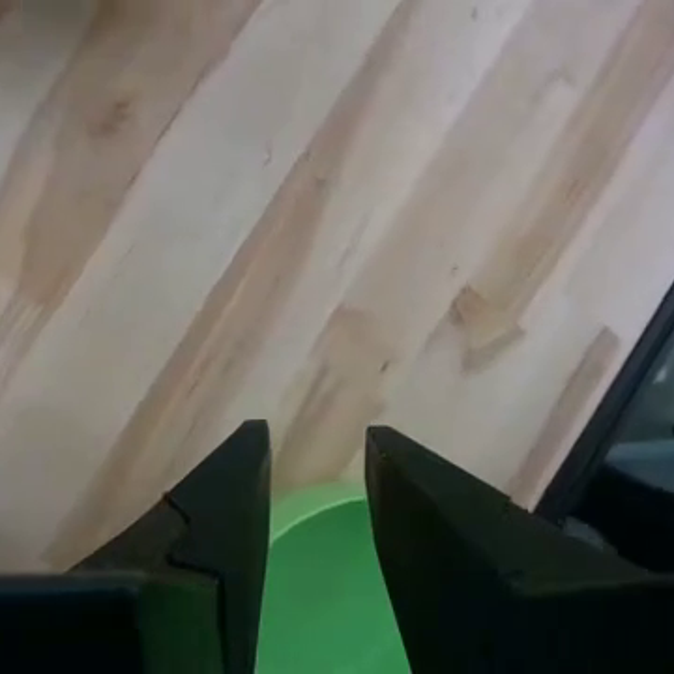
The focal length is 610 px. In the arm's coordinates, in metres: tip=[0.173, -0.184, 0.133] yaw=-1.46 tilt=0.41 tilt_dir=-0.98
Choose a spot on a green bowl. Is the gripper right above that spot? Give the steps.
Green bowl: at (313, 560)
Where the gripper would land: (168, 340)
Gap right in the image ≈ 0.055 m
Gap up in the image ≈ -0.096 m
Image right, in the arm's axes = (cos(yaw), sin(yaw)) = (cos(-1.46), sin(-1.46)) = (0.111, -0.994)
Image up, in the arm's axes = (-sin(yaw), cos(yaw)) = (0.994, 0.111)
Move = gap right × image right + gap up × image up = 0.055 × (0.111, -0.994) + (-0.096) × (0.994, 0.111) = (-0.089, -0.065) m
Goal = tip + move = (0.173, -0.184) + (-0.089, -0.065) = (0.084, -0.249) m
Length of the move = √((-0.089)² + (-0.065)²) = 0.110 m
Lined up (within 0.02 m)? 0.110 ≥ 0.02, so no
